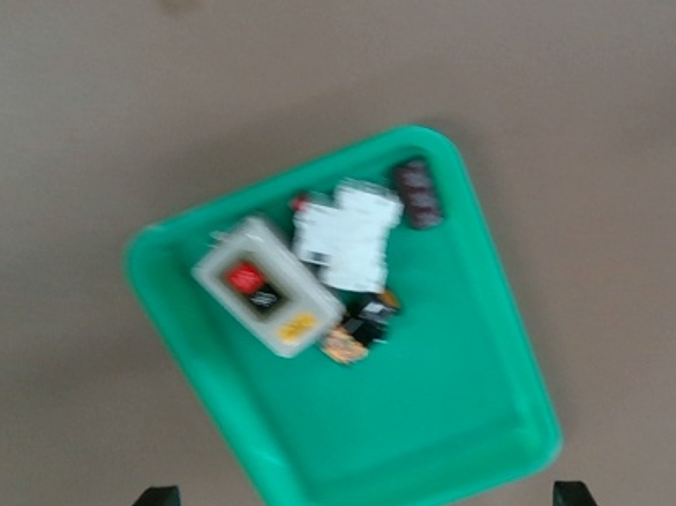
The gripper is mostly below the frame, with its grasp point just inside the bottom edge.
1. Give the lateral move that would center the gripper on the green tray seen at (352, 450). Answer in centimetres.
4.3 to the left
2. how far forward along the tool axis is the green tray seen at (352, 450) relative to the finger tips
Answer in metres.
0.395
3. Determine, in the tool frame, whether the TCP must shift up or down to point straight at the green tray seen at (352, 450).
down
